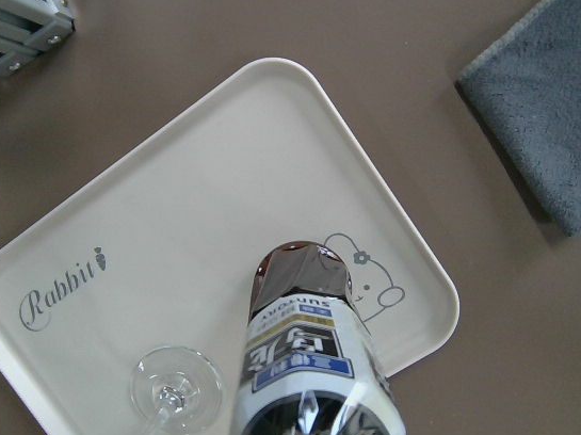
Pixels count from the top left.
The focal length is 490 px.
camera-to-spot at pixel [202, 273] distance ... 34.4 centimetres
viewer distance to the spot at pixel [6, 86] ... 33.9 centimetres
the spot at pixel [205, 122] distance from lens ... 32.8 centimetres
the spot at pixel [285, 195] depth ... 33.1 centimetres
